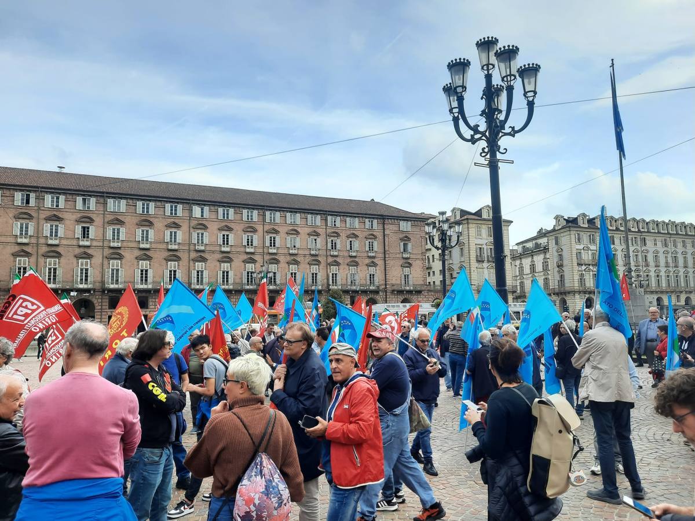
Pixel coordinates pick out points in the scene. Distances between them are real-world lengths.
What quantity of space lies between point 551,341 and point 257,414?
658 centimetres

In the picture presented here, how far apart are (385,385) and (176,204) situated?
54.7 metres

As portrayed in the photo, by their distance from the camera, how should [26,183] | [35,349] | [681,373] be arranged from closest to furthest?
1. [681,373]
2. [35,349]
3. [26,183]

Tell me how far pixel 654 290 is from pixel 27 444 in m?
92.3

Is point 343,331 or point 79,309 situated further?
point 79,309

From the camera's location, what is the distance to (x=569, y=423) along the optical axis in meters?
3.00

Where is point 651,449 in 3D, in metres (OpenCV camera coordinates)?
(4.23, 2.63, 6.51)

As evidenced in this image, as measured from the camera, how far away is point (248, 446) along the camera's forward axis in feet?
9.04

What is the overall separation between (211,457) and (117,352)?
2.73 meters

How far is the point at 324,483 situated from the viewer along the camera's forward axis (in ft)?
19.4

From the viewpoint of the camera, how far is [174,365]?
5828 millimetres

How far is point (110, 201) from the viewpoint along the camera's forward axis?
170ft

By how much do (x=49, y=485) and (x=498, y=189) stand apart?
847 centimetres

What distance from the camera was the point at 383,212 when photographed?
215ft

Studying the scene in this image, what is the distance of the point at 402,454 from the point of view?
4621 millimetres

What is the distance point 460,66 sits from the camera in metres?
9.69

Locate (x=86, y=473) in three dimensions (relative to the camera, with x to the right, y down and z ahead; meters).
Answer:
(-1.32, 1.08, 2.37)

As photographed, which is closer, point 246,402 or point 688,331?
point 246,402

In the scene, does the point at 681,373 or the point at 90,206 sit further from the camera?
the point at 90,206

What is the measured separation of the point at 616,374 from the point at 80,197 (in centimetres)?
5609

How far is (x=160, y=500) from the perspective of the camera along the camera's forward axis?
409 cm

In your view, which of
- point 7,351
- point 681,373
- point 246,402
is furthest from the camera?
point 7,351

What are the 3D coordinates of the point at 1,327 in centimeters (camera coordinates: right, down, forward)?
(-471, 91, 638)
